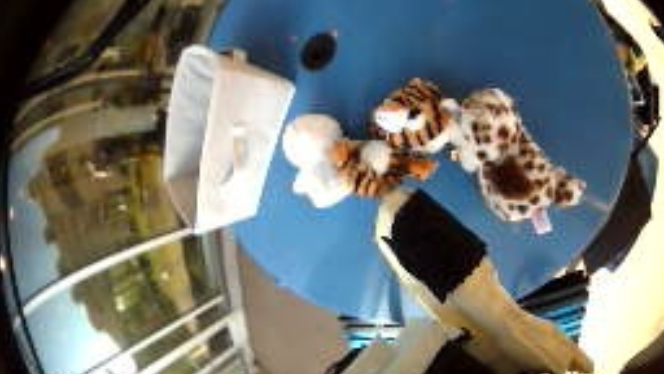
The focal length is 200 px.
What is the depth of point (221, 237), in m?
1.786
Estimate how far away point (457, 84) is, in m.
0.210
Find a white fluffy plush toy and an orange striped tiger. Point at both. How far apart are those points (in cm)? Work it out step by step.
White fluffy plush toy: at (309, 136), depth ~ 25.6 cm
Orange striped tiger: at (411, 120), depth ~ 19.3 cm
Offset across the image ~ 12.3 cm
Depth offset = 25.6 - 19.3 = 6.3 cm
Distance = sqrt(offset across the image**2 + depth offset**2) = sqrt(12.3**2 + 6.3**2) = 13.8 cm
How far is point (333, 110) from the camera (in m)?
0.298
